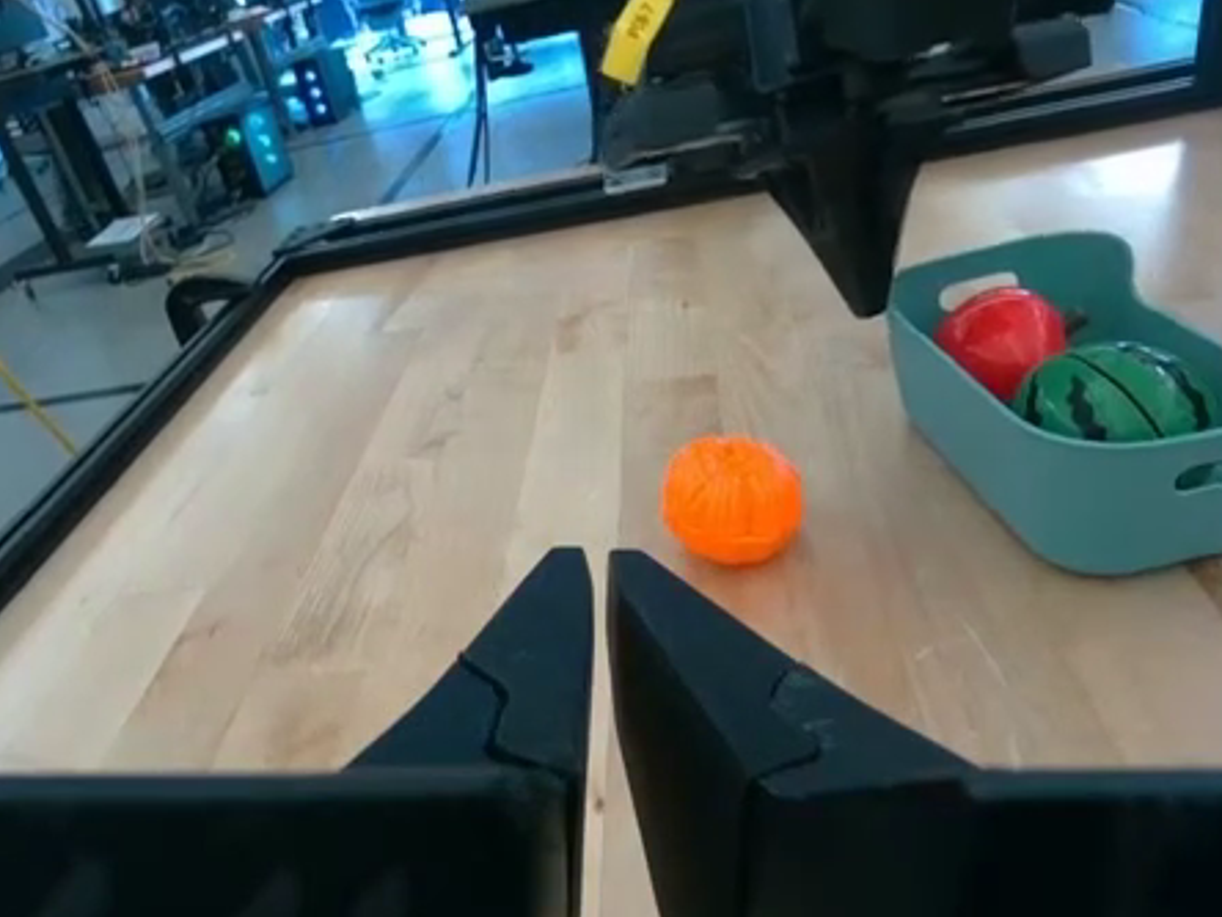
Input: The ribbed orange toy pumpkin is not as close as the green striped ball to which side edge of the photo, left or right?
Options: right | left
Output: right
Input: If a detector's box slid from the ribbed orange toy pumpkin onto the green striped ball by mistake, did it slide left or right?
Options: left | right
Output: right
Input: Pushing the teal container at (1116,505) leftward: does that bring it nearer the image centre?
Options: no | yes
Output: yes
